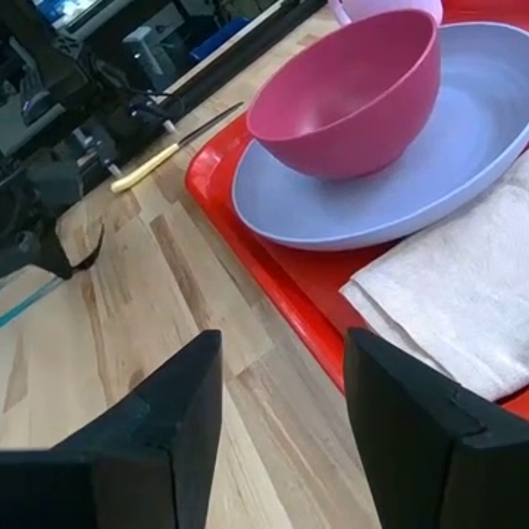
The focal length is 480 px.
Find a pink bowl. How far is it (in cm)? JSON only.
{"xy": [365, 88], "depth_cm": 40.6}
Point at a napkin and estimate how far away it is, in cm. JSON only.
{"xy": [488, 294], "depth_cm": 26.0}
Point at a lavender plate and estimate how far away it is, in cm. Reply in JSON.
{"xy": [312, 213], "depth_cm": 38.7}
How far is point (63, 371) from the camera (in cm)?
45.2
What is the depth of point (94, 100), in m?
0.696
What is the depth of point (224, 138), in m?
0.564
